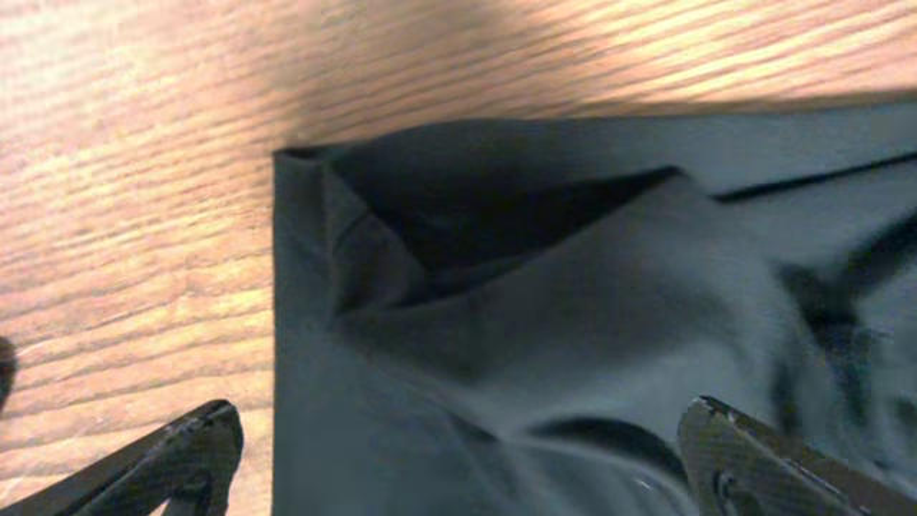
fingertip approach distance the black cloth at pixel [429, 245]	3.7 inches.
hand lateral shift for the black cloth at pixel [429, 245]	Left 0.5 inches.
